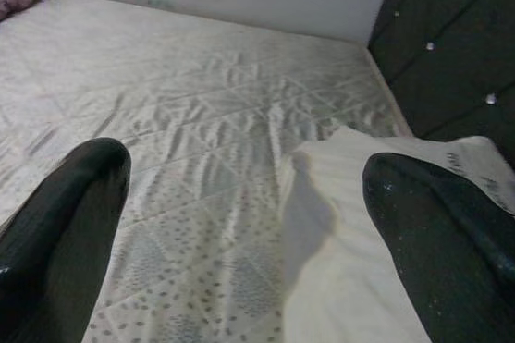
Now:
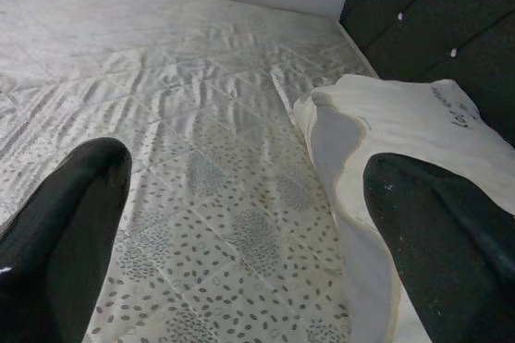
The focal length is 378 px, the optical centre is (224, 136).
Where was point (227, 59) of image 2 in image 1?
[220, 97]
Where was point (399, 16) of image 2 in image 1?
[429, 46]
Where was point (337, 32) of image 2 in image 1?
[361, 60]
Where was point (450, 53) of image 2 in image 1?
[486, 99]
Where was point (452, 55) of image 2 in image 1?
[489, 101]
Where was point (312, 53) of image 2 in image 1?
[325, 87]
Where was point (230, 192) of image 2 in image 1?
[165, 286]
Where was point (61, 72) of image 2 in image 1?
[19, 118]
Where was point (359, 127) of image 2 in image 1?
[329, 215]
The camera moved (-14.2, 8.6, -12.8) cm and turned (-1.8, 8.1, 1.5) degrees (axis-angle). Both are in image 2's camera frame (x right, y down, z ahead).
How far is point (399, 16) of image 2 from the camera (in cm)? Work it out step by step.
In image 1: (429, 46)
Lens distortion: small
With the camera's turn undone = (429, 46) rotated by (1.8, -8.1, -1.5) degrees = (363, 35)
Parallax in x = 363 − 399 = -36 px
Pixels from centre = 363 − 224 = 139 px
Depth = (focal length × move right − pixels from centre × move ahead) / parallax = (378 × (-14.2) − 139 × (-12.8)) / (-36) = (-5367.6 − (-1779.2)) / (-36) = -3588.4 / (-36) = 99.7 cm
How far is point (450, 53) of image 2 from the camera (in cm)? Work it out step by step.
In image 1: (486, 99)
Lens distortion: small
With the camera's turn undone = (486, 99) rotated by (1.8, -8.1, -1.5) degrees = (413, 85)
Parallax in x = 413 − 450 = -37 px
Pixels from centre = 413 − 224 = 189 px
Depth = (focal length × move right − pixels from centre × move ahead) / parallax = (378 × (-14.2) − 189 × (-12.8)) / (-37) = (-5367.6 − (-2419.2)) / (-37) = -2948.4 / (-37) = 79.7 cm
